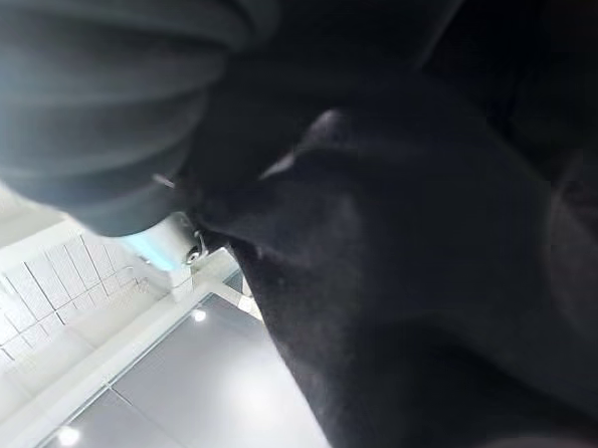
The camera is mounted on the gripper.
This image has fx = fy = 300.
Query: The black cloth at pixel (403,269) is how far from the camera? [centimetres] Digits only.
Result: 6.4
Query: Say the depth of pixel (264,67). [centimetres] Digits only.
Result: 7.1
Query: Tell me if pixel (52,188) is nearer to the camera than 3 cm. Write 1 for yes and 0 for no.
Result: 0
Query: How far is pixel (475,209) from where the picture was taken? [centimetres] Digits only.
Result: 7.3
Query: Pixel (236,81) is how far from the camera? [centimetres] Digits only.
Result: 7.2
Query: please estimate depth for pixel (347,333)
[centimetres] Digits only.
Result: 6.2
